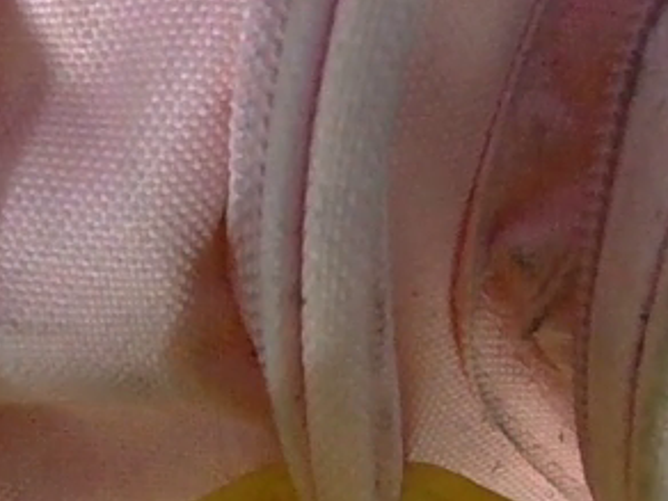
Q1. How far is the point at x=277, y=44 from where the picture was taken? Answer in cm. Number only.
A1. 6.6

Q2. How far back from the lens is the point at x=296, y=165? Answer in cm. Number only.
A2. 7.0

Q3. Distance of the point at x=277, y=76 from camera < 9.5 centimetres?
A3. Yes.

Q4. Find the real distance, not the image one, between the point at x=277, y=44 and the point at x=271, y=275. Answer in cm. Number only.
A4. 1.8

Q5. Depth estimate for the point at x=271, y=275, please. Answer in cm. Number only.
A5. 7.2

